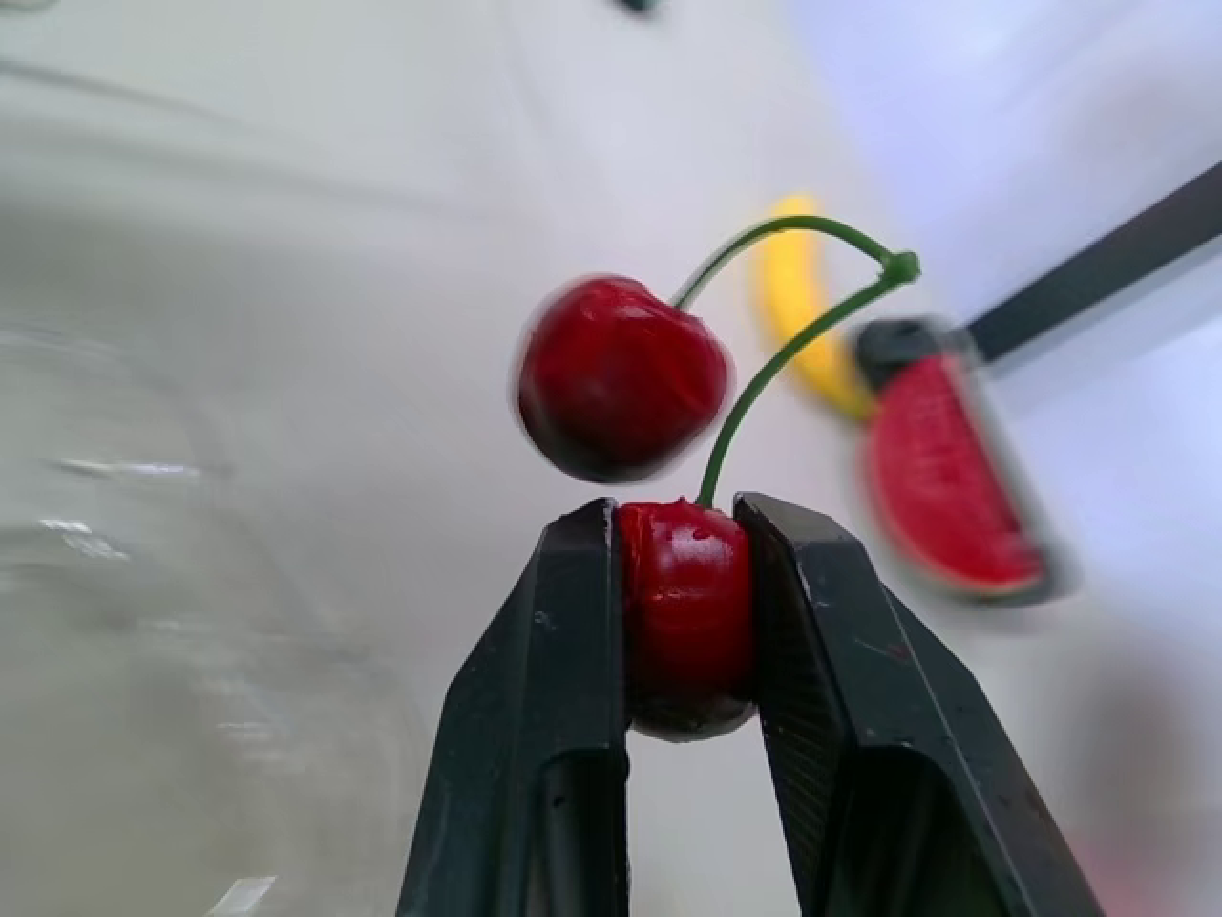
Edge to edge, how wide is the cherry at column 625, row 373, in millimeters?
24 millimetres
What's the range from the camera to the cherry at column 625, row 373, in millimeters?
88 millimetres
